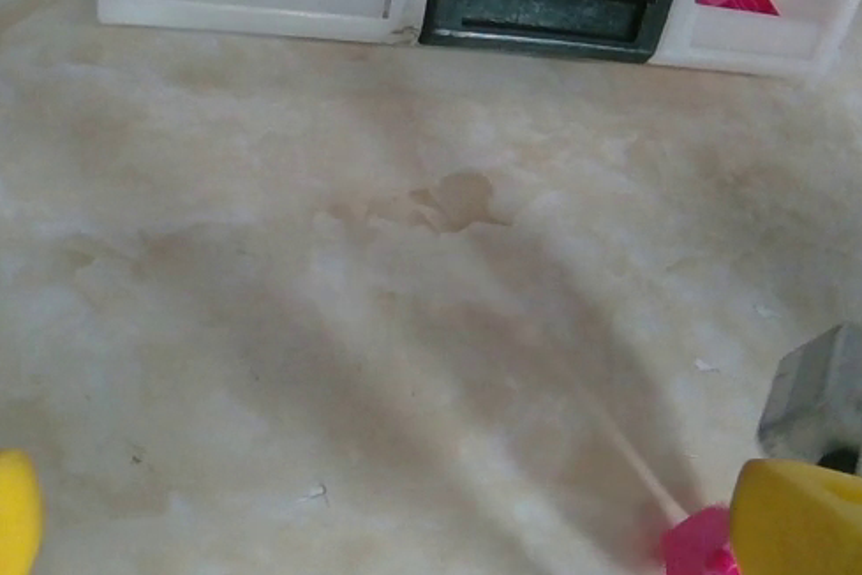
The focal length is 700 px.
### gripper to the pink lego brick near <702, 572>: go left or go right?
Right

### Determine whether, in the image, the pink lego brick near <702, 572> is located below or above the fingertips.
Below

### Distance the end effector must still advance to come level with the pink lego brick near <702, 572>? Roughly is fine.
3 inches

